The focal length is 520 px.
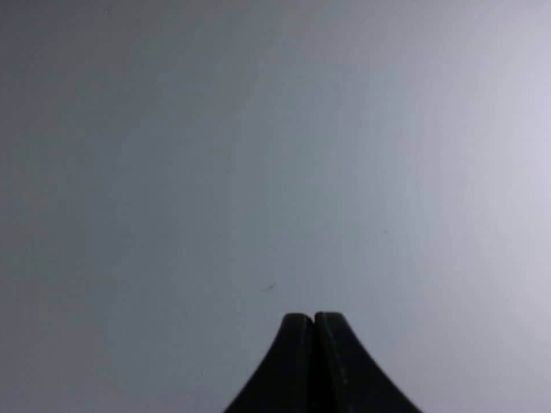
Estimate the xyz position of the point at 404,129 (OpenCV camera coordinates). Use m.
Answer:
(0.085, -0.051, 0.340)

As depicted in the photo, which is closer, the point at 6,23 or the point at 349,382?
the point at 349,382

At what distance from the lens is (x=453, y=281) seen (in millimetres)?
328

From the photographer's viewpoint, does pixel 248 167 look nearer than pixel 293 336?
No

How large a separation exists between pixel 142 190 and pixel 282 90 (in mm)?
108

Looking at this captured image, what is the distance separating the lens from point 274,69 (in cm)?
33.9

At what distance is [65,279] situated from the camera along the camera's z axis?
1.024ft

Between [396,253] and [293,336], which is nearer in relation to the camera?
[293,336]

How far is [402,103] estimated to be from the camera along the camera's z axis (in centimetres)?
34.3

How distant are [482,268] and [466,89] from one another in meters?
0.120

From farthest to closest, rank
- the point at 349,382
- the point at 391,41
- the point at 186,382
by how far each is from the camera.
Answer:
1. the point at 391,41
2. the point at 186,382
3. the point at 349,382

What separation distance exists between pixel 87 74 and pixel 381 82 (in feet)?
0.611

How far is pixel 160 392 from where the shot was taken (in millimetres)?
306

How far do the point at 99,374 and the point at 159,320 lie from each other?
0.045 meters

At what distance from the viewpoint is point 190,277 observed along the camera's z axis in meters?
0.316

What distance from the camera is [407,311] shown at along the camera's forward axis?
323 millimetres

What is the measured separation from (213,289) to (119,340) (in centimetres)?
6.1

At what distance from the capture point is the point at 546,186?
34.2 centimetres

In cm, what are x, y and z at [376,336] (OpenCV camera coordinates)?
(6.2, 8.1, 31.9)

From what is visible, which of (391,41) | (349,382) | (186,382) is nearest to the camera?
(349,382)

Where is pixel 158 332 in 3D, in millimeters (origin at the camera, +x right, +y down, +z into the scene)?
(-69, 75, 311)

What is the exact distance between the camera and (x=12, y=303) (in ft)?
1.015

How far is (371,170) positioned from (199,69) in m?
0.127
